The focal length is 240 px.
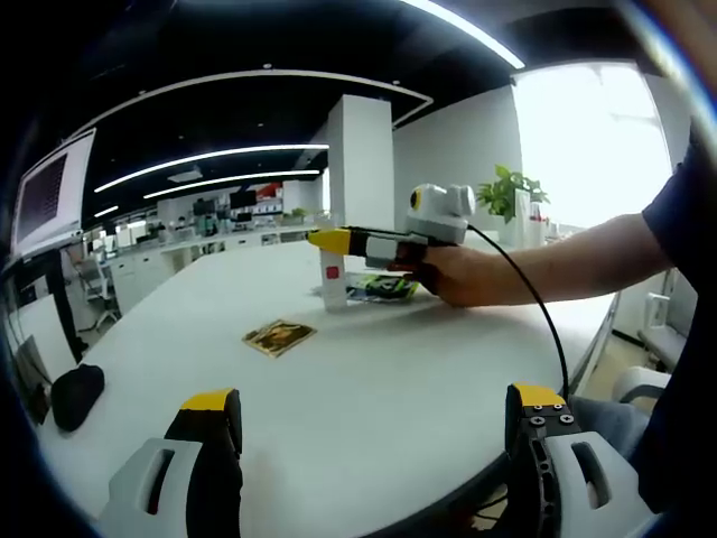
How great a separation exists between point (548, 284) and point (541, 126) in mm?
2675

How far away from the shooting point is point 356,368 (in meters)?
0.191

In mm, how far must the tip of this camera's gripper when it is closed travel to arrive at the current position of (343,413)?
43

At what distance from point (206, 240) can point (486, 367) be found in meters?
2.774

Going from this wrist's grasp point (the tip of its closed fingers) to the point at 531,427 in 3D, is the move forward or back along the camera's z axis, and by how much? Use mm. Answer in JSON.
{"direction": "back", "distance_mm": 62}

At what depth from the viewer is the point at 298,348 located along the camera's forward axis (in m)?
0.221

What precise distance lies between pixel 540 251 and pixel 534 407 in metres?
0.210

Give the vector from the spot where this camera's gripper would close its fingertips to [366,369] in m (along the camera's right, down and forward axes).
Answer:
(0.000, 0.021, 0.066)

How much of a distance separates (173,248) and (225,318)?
2704 mm

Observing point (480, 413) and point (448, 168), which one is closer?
point (480, 413)

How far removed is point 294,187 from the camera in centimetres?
491.6

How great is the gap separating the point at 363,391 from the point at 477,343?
12.6cm

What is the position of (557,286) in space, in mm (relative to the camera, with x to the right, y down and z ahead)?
(207, 3, 203)

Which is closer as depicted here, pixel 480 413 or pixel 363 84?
pixel 480 413

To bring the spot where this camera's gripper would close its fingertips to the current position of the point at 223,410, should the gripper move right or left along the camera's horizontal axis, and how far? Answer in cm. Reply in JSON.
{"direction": "left", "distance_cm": 5.8}

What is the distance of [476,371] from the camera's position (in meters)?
0.175

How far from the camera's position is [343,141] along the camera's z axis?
2.637 metres

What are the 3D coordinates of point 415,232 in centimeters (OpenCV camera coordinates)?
(5.4, -6.0, 27.4)

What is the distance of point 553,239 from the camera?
435mm

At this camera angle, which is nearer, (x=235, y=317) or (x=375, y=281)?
(x=235, y=317)

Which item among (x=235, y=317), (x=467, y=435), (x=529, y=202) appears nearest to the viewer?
(x=467, y=435)

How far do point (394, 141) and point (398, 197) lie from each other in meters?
1.028

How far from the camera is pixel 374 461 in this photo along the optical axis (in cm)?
10.5

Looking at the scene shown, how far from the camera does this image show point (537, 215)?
0.474 meters

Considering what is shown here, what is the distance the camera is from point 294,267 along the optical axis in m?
0.562

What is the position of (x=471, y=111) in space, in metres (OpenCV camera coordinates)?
(1.277, -2.161, 2.217)

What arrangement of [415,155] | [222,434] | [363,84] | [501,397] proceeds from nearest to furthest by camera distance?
1. [222,434]
2. [501,397]
3. [363,84]
4. [415,155]
